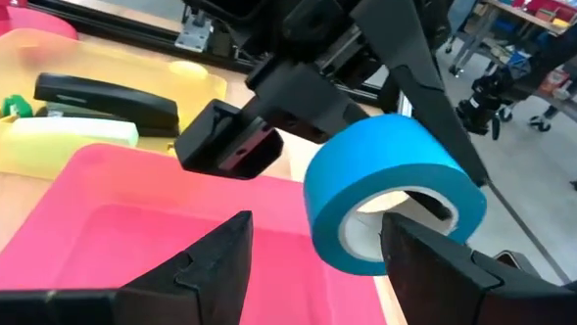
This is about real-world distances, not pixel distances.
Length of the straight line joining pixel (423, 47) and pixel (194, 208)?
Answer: ~26.8 cm
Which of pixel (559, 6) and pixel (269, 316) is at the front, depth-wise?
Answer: Pixel (269, 316)
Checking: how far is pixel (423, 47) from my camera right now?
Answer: ~11.4 cm
